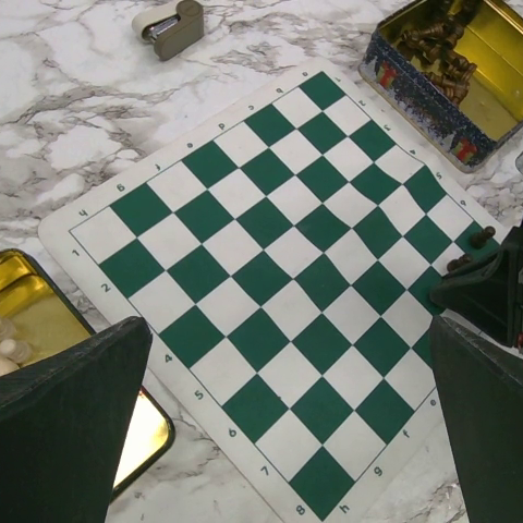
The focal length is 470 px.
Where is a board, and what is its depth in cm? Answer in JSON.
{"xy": [272, 239], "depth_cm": 41.1}
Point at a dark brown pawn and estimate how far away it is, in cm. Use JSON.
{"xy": [477, 240], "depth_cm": 44.8}
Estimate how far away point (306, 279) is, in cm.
40.4
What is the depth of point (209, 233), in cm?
40.1
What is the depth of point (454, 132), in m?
0.460
